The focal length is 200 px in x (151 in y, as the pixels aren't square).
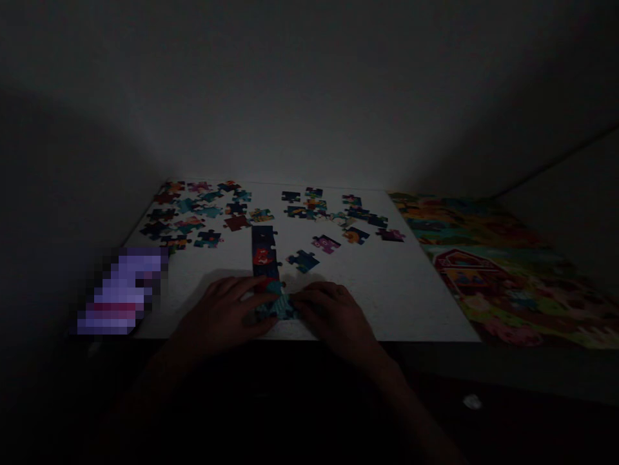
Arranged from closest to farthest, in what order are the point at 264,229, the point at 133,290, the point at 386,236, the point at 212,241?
the point at 133,290 < the point at 212,241 < the point at 264,229 < the point at 386,236

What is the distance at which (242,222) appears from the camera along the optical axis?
407 millimetres

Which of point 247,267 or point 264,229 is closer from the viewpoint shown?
point 247,267

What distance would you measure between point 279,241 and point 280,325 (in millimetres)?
190

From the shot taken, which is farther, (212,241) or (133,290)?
(212,241)

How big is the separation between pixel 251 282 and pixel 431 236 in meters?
0.427

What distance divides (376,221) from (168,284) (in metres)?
0.460

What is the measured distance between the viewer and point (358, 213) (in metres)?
0.511

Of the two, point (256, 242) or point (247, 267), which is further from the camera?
point (256, 242)

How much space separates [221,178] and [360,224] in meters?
0.375

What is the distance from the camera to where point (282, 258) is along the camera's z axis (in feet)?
1.206

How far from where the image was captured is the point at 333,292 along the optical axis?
0.986 feet

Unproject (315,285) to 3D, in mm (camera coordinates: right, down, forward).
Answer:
(9, 107, 314)

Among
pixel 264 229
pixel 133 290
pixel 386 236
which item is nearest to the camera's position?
pixel 133 290

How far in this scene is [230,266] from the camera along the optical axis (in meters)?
0.329

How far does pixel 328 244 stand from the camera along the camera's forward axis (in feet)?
1.374

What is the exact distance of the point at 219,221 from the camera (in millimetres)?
396

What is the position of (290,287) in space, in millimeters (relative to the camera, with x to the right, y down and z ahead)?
(-32, 121, 330)

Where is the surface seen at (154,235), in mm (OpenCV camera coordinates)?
(-294, 8, 335)

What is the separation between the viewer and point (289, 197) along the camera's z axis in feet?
1.655

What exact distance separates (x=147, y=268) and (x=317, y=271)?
28.1 cm

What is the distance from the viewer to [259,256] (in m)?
0.358

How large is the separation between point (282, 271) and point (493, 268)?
429 millimetres
